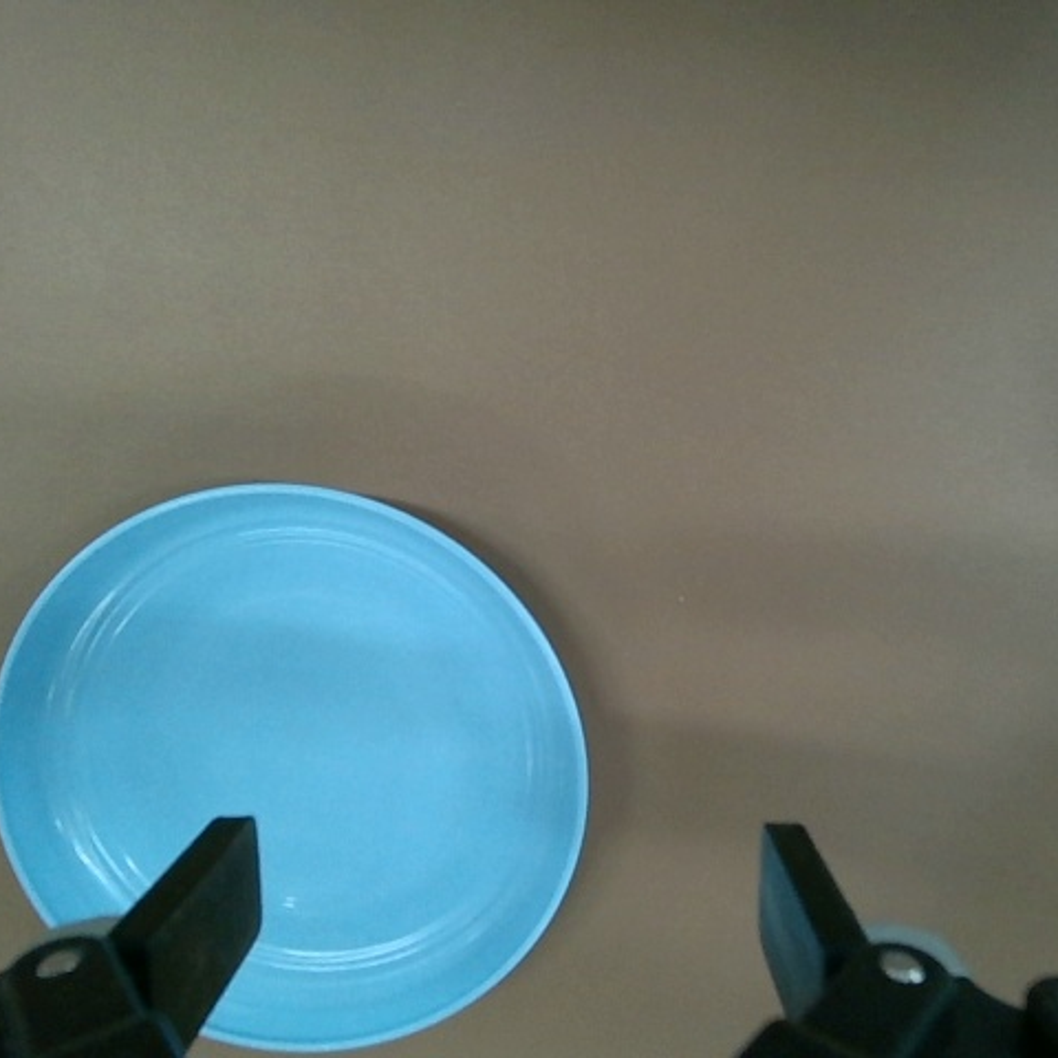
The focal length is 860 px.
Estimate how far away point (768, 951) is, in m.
0.14
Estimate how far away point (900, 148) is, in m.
0.27
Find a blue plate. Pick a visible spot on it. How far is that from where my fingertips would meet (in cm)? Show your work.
Where the fingertips would meet: at (518, 843), depth ≈ 16.4 cm
Blue plate: at (287, 655), depth ≈ 29.4 cm
Ahead = object depth - fingertip depth = 29.4 - 16.4 = 13.0 cm
Right of the fingertips ≈ -8.8 cm
Down from the fingertips ≈ -1.7 cm
Distance = √(ahead² + right² + down²) = √(13.0² + (-8.8)² + (-1.7)²) = 15.8 cm
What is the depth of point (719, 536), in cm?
29.1
